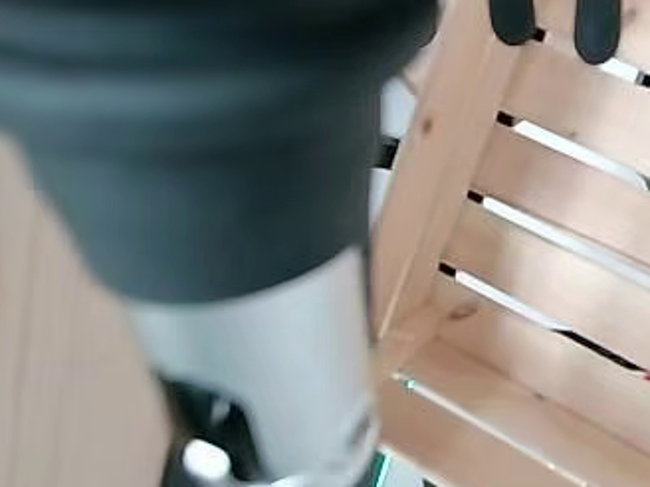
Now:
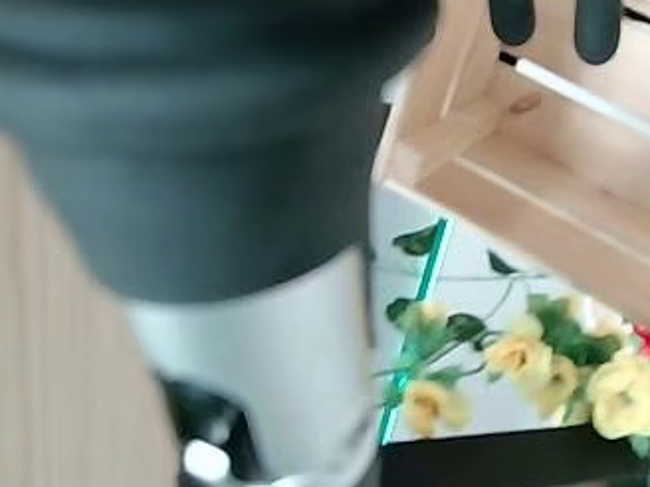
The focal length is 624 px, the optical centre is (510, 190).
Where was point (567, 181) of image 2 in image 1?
[504, 387]
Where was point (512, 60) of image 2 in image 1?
[451, 271]
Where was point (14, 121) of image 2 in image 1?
on the gripper
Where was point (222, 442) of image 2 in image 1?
on the gripper
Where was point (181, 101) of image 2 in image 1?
on the gripper
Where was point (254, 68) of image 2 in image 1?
on the gripper
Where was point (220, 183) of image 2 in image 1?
on the gripper
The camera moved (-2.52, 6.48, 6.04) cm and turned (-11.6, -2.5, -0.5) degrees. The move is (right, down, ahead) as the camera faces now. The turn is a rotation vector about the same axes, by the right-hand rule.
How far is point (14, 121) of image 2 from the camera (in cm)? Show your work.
Match in image 1: it moves with the camera, so can't triangulate
Depth ≈ 5.5 cm
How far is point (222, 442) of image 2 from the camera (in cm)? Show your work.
Match in image 1: it moves with the camera, so can't triangulate
Depth ≈ 7.8 cm
